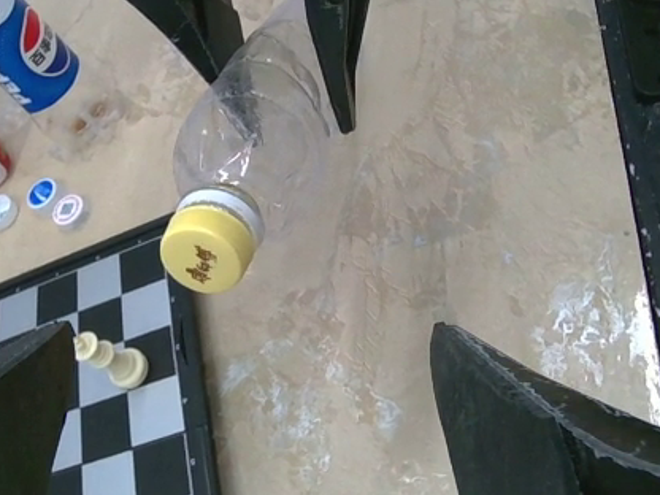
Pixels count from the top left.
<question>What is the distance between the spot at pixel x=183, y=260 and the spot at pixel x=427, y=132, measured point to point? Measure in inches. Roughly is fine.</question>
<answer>11in.</answer>
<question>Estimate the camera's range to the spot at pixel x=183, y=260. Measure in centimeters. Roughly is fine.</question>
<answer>20cm.</answer>
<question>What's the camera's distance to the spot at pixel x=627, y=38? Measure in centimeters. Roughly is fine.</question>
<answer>41cm.</answer>
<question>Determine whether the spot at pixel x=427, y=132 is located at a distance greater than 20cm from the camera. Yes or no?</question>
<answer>Yes.</answer>
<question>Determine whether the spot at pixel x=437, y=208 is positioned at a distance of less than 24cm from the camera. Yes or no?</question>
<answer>No.</answer>
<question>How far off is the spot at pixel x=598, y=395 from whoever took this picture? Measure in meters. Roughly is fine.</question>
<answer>0.33m.</answer>
